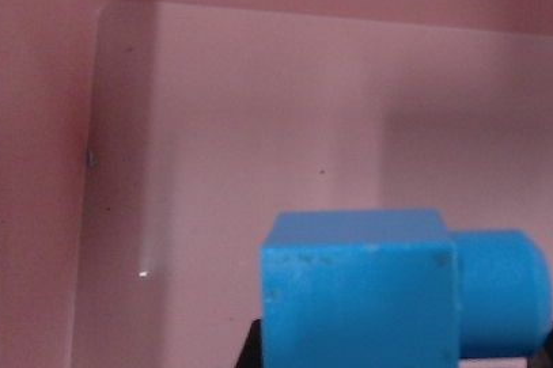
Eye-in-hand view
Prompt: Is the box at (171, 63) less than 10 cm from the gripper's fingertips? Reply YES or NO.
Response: NO

